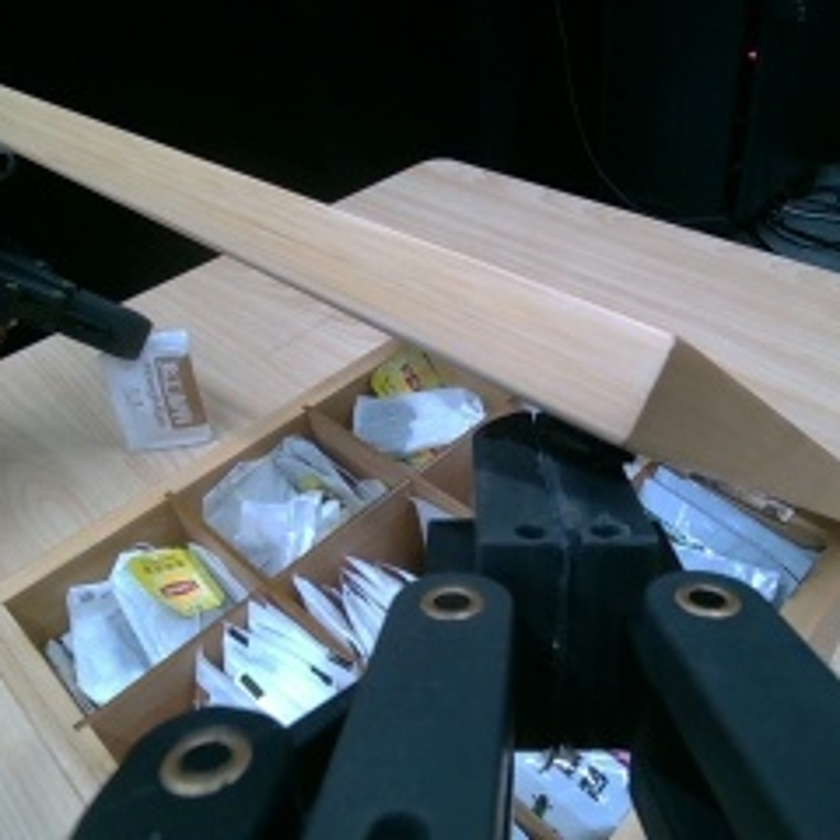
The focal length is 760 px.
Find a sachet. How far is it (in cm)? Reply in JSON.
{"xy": [162, 390], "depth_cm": 41.6}
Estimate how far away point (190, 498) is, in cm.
30.4
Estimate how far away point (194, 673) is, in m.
0.247
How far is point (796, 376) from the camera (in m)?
0.444
